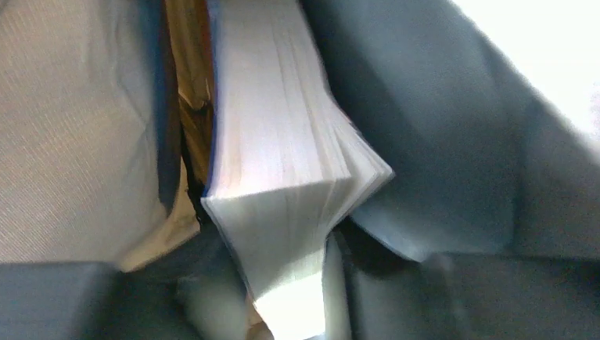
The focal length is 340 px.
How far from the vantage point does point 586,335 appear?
31mm

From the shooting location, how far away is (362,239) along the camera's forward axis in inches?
3.73

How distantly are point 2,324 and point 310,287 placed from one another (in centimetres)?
11.1

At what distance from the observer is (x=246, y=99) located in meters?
0.101

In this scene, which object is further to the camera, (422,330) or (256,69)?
(256,69)

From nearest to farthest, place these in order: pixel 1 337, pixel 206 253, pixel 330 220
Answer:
pixel 1 337, pixel 206 253, pixel 330 220

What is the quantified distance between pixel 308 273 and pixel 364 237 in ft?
0.117

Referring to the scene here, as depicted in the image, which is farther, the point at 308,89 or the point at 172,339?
the point at 308,89

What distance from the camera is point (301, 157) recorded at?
9.4cm

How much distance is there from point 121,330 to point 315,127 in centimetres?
7.7

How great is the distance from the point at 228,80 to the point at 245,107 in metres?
0.012

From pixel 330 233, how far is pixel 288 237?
0.043 feet

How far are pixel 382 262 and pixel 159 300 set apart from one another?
51 millimetres

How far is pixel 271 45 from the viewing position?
112 millimetres

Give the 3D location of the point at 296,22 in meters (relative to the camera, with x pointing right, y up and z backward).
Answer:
(-0.001, 0.052, -0.117)

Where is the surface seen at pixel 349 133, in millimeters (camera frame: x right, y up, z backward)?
(15, 11, -101)

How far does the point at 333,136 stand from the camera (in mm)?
99

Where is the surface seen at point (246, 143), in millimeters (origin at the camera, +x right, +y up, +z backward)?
(-15, 7, -94)

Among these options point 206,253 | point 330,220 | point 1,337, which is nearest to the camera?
point 1,337

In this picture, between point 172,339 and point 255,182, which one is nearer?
point 172,339

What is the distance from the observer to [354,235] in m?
0.098

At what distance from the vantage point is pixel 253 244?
0.339 feet

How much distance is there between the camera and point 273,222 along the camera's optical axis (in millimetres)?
97
